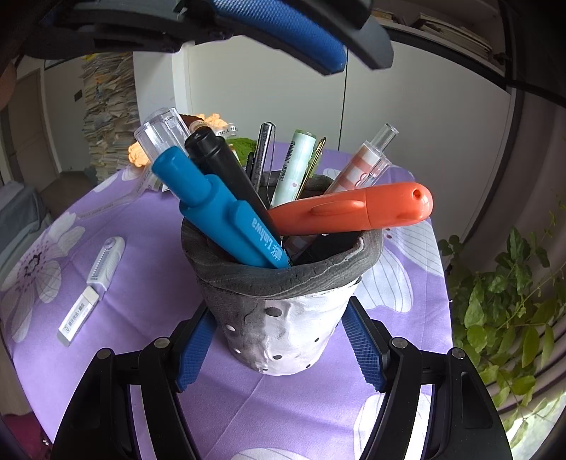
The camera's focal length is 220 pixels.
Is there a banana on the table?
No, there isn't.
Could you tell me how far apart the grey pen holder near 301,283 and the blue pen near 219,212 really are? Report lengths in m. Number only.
0.026
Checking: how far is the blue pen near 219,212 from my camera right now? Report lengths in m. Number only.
0.045
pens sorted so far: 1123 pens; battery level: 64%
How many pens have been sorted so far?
1123 pens
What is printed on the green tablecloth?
The tablecloth is purple, not green, and it has large white flowers on it.
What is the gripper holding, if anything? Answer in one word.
Nothing
